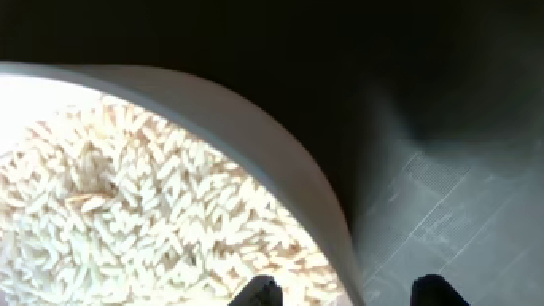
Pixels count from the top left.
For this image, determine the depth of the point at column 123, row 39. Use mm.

129mm.

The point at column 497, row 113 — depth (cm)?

11.2cm.

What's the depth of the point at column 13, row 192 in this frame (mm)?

136mm.

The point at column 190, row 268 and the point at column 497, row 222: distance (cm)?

7.5cm.

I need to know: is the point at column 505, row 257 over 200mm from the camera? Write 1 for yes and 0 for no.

0

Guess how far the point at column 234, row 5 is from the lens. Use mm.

119mm.

